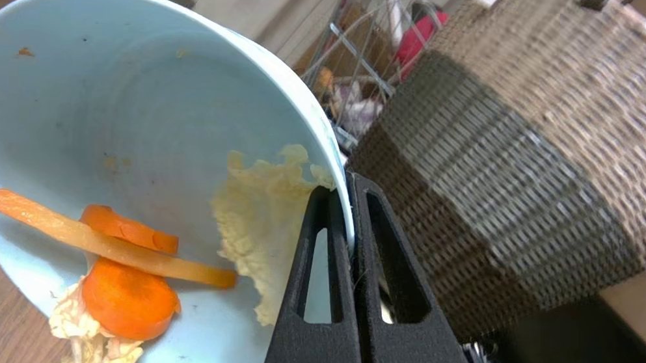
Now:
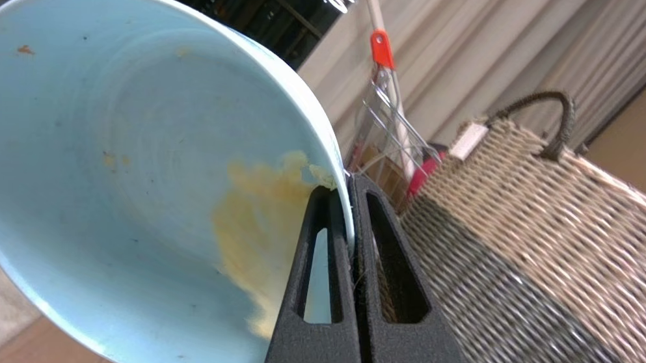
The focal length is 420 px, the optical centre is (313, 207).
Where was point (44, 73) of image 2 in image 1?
moved
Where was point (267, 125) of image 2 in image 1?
moved
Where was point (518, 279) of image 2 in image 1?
[535, 139]
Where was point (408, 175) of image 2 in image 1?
[395, 38]
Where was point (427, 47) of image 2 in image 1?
out of view
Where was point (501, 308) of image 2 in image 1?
[513, 169]
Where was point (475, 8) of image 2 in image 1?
out of view
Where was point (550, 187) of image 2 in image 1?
[586, 40]
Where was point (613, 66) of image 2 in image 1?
out of view
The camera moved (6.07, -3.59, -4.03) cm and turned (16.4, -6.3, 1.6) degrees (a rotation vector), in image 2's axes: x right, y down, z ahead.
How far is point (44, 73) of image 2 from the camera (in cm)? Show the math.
Same point in image 1: it moved, so can't triangulate
Depth ~ 12.0 cm
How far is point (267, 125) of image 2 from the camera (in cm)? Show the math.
Same point in image 1: it moved, so can't triangulate
Depth ~ 14.3 cm
